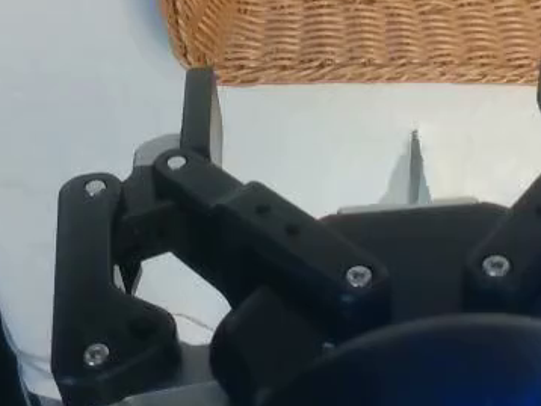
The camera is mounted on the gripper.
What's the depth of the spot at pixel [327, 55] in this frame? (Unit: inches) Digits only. 23.5
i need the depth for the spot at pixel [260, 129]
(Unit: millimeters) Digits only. 698
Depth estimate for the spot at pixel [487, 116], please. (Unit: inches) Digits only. 27.0
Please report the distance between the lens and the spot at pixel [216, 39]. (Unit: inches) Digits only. 23.4
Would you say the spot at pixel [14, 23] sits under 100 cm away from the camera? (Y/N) Y
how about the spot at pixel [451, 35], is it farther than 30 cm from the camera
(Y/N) Y
